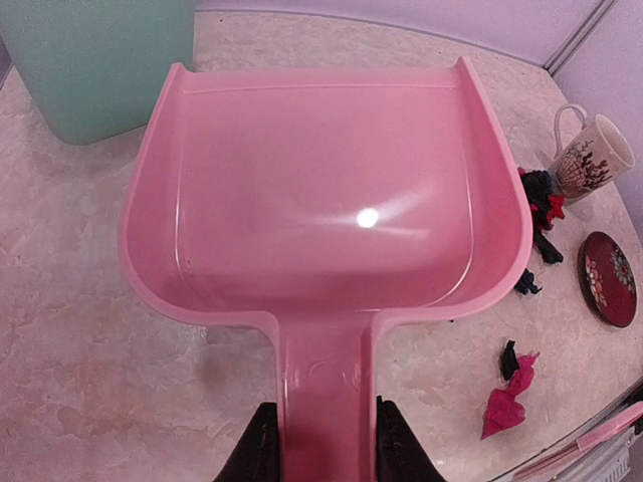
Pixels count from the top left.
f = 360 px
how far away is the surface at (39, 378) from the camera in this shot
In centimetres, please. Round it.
Close to 23 centimetres.
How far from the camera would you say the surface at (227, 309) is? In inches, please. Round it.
I'd say 5 inches.
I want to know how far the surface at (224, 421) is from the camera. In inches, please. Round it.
It's 10 inches away.
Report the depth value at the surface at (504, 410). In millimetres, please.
The depth is 309 millimetres.
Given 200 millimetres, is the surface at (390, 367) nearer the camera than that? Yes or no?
No.
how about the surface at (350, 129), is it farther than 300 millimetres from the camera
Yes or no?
No.
